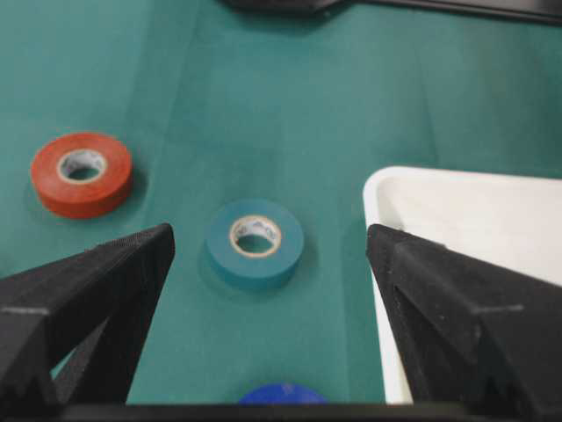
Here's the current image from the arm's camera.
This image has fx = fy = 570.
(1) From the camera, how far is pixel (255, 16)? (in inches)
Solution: About 23.8 in
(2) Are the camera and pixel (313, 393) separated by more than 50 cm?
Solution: Nope
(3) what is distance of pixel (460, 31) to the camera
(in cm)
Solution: About 63.5 cm
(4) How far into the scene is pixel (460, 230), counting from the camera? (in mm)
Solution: About 447 mm
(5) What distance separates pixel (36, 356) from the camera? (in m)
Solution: About 0.085 m
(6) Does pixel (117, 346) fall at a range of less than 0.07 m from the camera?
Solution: Nope
